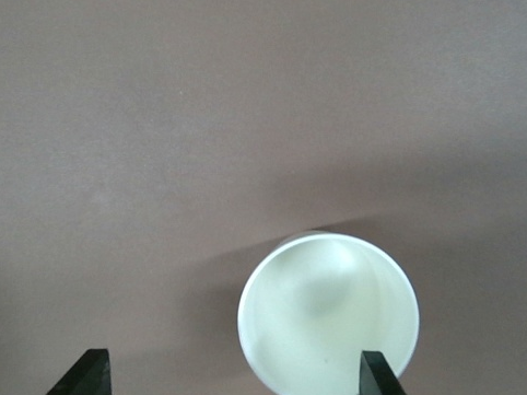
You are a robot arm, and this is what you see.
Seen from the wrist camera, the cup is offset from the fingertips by 50 mm right.
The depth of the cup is 259 mm.
